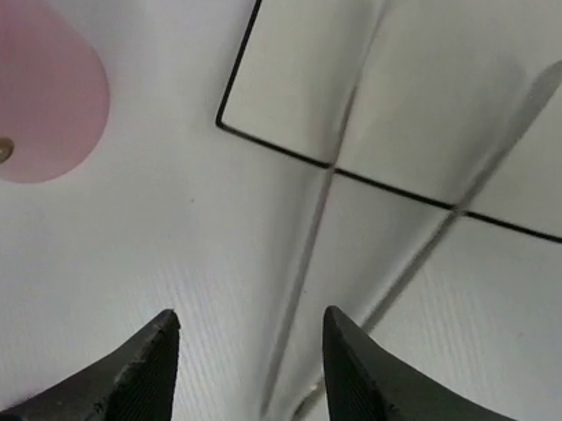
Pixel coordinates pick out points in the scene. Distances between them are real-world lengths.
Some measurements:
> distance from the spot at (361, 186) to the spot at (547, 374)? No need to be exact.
16 cm
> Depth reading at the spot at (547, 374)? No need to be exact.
33 cm
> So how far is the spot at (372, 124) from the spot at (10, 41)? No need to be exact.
20 cm
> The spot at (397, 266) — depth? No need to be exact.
33 cm
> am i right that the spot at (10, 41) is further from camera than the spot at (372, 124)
No
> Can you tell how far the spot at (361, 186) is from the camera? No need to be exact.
34 cm
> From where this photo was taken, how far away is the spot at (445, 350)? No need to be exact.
33 cm
